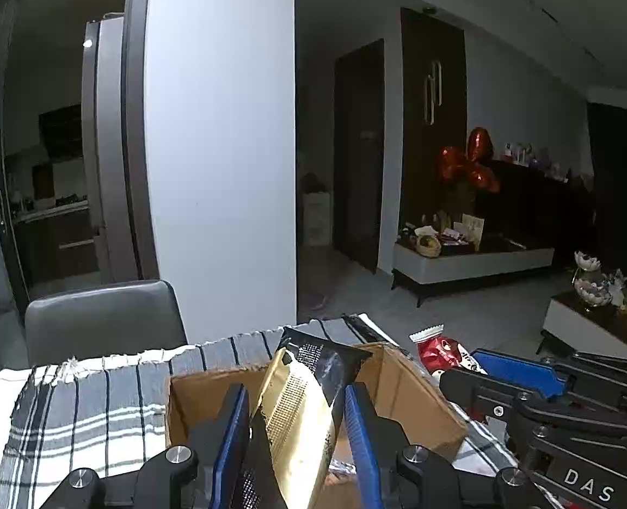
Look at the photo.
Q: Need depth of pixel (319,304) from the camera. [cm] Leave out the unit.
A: 180.6
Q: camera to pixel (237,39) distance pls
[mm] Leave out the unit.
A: 1101
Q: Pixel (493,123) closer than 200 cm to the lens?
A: Nope.
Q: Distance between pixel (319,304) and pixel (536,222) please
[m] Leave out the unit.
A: 2.626
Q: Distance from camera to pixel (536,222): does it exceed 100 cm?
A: Yep.
